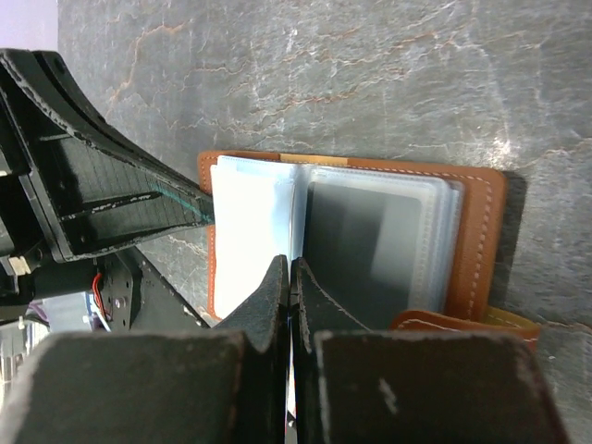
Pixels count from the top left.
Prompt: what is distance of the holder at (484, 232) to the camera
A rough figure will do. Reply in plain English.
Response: Looking through the camera, the holder at (484, 232) is about 11 centimeters away.

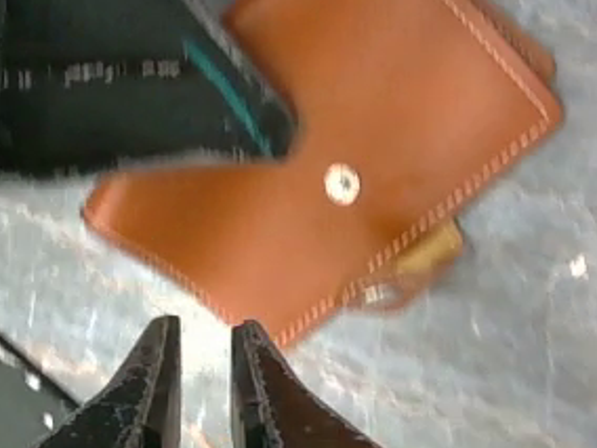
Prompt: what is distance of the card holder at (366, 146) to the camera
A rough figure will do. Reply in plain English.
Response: Looking through the camera, the card holder at (366, 146) is about 21 centimeters away.

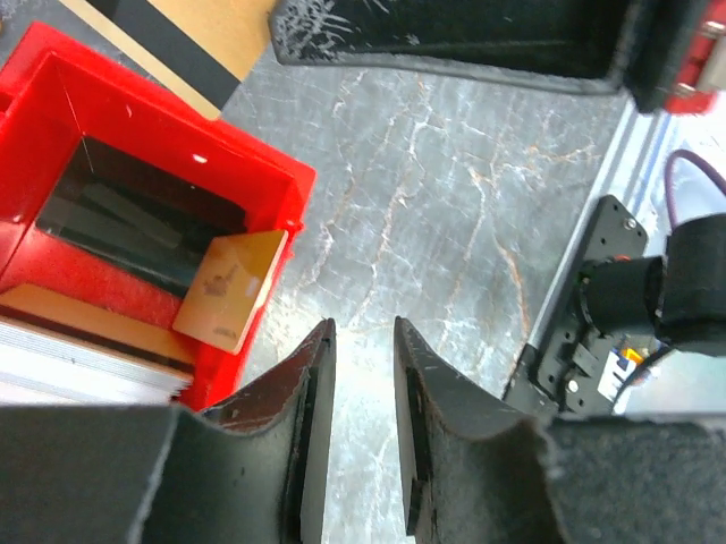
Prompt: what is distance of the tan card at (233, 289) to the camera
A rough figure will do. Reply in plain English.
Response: Looking through the camera, the tan card at (233, 289) is about 20 centimeters away.

